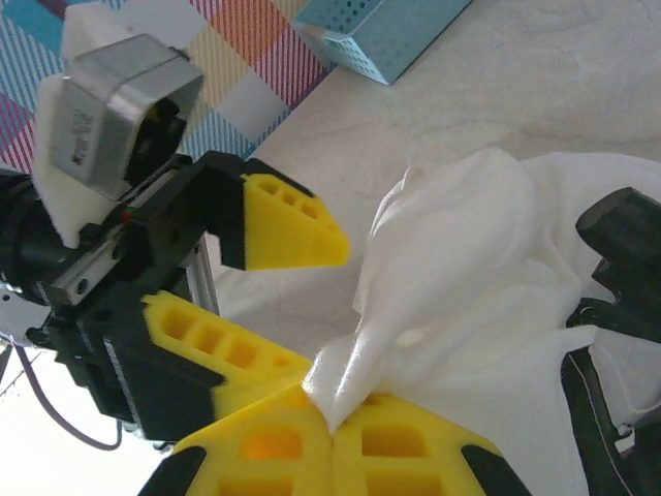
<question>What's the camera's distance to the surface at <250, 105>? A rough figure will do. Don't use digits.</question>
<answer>sixty-six centimetres</answer>
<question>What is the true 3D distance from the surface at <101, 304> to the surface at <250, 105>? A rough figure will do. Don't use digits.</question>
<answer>fifty-eight centimetres</answer>
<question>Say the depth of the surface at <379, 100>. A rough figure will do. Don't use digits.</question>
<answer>forty-nine centimetres</answer>
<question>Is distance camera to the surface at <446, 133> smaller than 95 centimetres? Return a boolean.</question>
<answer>true</answer>
